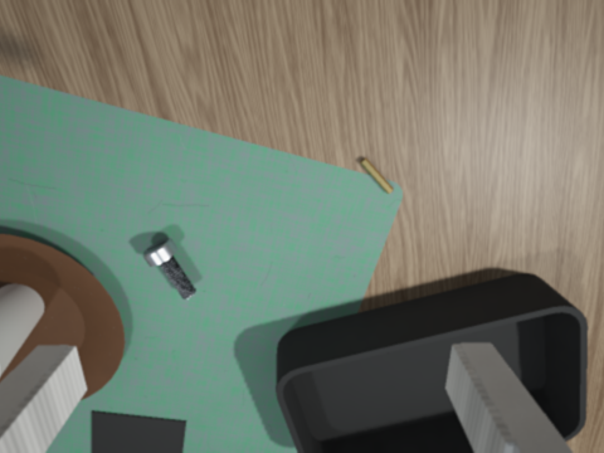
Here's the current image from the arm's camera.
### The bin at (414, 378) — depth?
18.4 inches

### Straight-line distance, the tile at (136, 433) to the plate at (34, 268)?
9.3 inches

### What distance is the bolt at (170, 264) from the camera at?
14.9 inches

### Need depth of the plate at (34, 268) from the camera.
15.3 inches

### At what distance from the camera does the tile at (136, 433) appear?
19.0 inches

